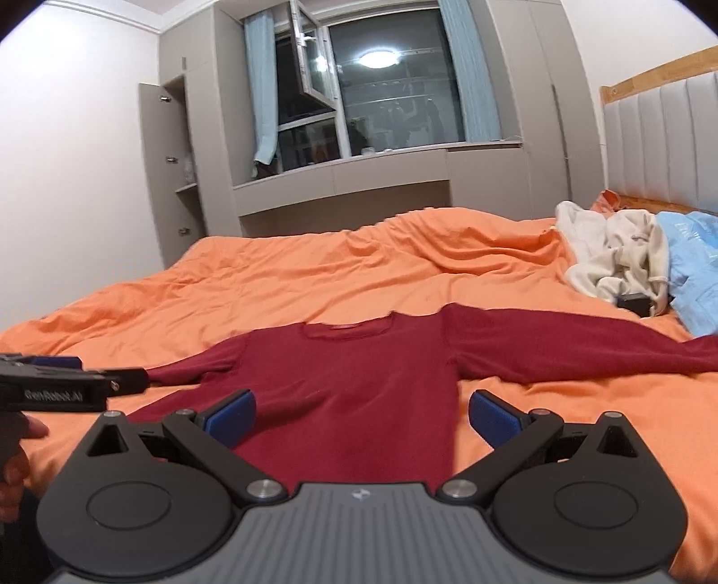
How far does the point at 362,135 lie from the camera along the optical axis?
2516 mm

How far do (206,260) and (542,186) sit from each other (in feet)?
6.072

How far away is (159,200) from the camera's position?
6.357 feet

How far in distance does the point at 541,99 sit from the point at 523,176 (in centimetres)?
51.9

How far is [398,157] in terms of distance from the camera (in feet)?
5.775

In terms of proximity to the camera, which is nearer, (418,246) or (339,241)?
(418,246)

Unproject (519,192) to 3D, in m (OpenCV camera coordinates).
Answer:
(0.913, -0.692, 1.698)

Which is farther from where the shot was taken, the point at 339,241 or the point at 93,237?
the point at 93,237

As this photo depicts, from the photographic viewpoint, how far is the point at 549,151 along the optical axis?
5.133 ft

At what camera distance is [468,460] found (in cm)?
25.2

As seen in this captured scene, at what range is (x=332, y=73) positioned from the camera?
217.9 centimetres

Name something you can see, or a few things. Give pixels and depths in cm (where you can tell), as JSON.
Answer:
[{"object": "light blue garment", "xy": [696, 270]}, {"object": "dark window", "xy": [395, 99]}, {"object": "orange duvet", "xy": [314, 279], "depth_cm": 99.7}]

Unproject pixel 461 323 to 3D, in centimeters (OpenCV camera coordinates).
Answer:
(15.6, 1.8, 51.3)

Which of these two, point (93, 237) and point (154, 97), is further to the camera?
point (154, 97)

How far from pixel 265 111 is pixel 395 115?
41.67 inches

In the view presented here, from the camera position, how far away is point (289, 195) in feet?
6.395

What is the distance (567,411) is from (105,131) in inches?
98.26

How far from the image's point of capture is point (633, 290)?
48.8cm
